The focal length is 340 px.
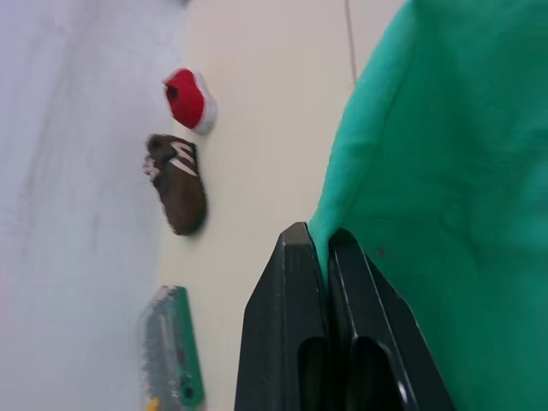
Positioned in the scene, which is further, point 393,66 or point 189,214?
point 189,214

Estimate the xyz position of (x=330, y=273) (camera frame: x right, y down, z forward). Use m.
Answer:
(0.012, 0.014, 0.070)

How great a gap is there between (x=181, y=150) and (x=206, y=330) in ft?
0.85

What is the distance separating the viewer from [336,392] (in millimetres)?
64

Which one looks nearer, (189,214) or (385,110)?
(385,110)

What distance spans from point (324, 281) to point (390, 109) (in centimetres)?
4.3

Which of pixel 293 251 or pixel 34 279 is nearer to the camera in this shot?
pixel 293 251

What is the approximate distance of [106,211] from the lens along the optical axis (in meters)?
0.54

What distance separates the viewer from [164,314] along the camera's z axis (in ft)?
1.49

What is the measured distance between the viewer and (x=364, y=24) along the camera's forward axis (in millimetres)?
299

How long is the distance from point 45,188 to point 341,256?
56.1 cm

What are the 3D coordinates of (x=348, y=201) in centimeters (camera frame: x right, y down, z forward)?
(1.7, -0.1, 7.6)

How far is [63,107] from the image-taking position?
0.55m

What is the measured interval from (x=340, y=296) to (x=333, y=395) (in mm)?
19

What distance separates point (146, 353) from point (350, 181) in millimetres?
492

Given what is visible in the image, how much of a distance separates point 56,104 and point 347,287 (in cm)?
63.0

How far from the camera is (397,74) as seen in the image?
3.11 inches

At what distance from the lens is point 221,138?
48.7 centimetres

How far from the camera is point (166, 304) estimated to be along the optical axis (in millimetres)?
457

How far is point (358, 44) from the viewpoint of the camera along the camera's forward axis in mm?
301

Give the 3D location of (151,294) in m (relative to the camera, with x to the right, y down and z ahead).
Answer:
(-0.197, 0.143, 0.546)
